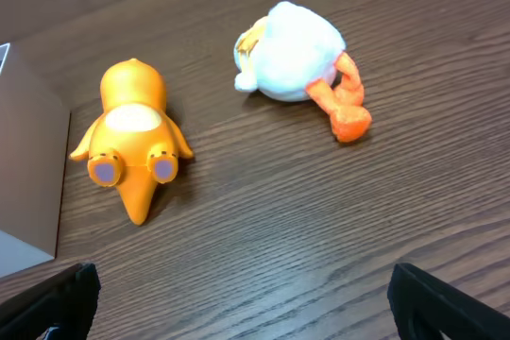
To start with the leftmost of the two items in the image, which should the arm pick up, the yellow toy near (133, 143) or the white plush?
(1) the yellow toy (2) the white plush
-> (1)
If the white plush got shoved toward the yellow toy, would it move to the right from the camera's view?
(1) yes (2) no
-> (2)
If this photo were flipped upside down, would the white plush appear above the yellow toy?
(1) yes (2) no
-> (2)
